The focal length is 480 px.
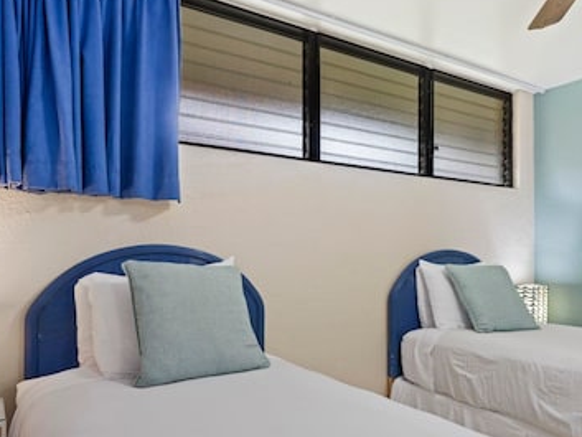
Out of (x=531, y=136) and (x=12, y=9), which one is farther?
(x=531, y=136)

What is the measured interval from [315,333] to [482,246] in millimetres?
1523

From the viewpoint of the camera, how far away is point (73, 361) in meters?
1.90

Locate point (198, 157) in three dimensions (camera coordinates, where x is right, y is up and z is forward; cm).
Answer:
(-42, 28, 230)

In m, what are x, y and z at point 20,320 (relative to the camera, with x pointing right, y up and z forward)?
(-1.02, -0.39, 1.86)

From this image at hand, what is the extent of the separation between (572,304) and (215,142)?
2.76 m

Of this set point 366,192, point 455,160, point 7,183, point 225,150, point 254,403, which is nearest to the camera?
point 254,403

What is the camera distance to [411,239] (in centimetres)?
297

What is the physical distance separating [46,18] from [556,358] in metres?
2.50

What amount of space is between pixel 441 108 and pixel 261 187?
1637 millimetres

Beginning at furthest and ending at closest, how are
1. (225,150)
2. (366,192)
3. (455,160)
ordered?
(455,160) → (366,192) → (225,150)

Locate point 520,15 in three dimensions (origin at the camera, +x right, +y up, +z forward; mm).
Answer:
(1232, 1077, 2595)

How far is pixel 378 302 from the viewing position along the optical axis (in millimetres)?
2777

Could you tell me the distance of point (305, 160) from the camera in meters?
2.62

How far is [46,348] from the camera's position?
6.09ft

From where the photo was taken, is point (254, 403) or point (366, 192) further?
point (366, 192)

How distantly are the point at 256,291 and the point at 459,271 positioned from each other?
4.21 ft

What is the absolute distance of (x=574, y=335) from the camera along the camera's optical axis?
2.52 metres

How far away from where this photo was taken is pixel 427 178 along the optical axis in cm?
309

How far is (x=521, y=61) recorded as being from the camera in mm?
3182

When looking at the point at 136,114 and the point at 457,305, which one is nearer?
the point at 136,114

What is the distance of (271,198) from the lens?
2.47 metres

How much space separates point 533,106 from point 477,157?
683mm
